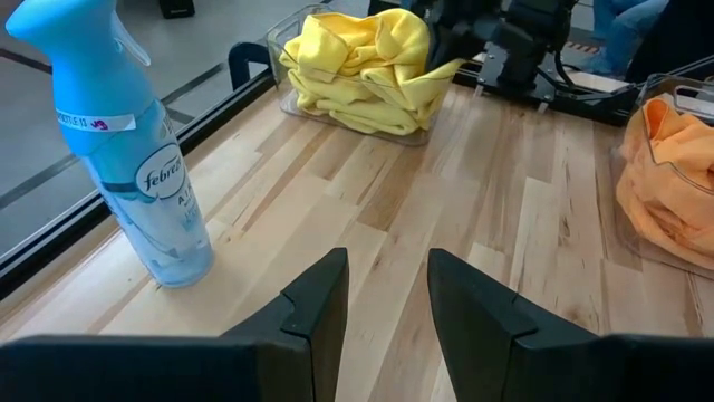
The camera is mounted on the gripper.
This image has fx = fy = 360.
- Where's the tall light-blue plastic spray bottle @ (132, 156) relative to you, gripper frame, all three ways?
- 0.153 m to the left; 0.007 m up; 0.124 m forward
